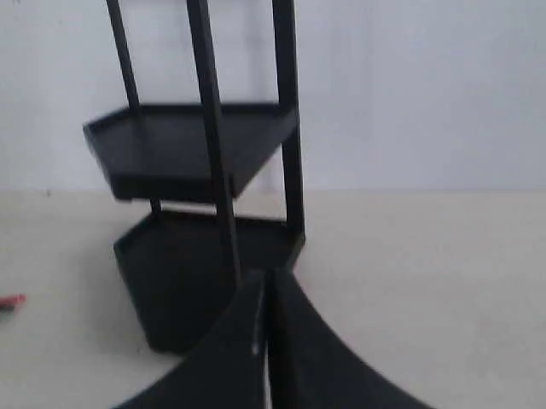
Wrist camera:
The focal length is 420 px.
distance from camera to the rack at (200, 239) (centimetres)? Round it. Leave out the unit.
57
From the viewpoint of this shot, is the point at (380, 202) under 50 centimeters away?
No
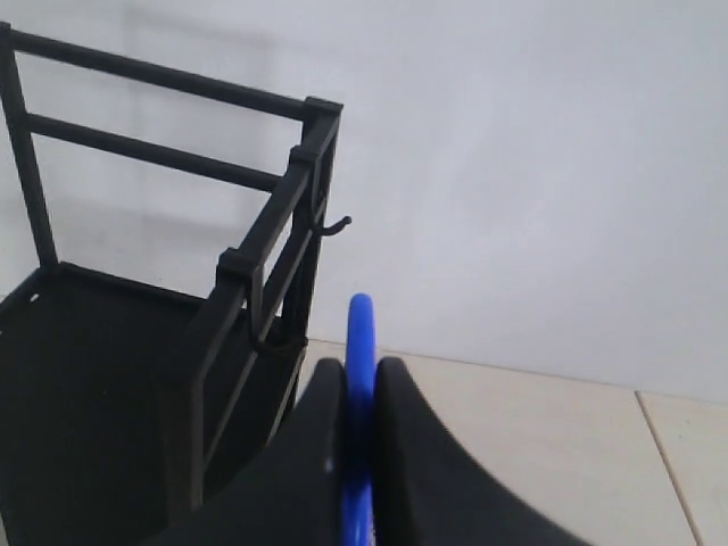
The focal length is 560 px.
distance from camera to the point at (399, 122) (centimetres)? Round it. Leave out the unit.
51
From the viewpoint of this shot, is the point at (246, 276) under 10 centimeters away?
No
